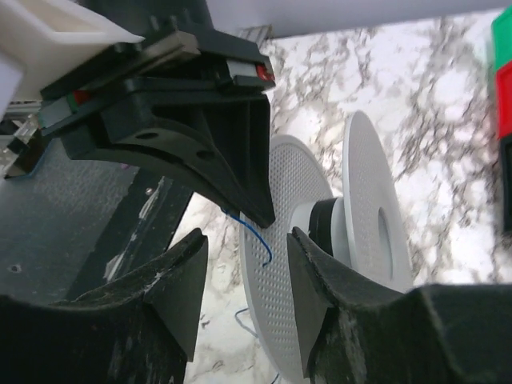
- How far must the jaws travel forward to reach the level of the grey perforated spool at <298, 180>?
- 9.6 cm
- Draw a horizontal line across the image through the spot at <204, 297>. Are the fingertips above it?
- yes
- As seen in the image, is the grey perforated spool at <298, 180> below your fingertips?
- no
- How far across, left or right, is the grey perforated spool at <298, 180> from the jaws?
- right by 3.9 cm
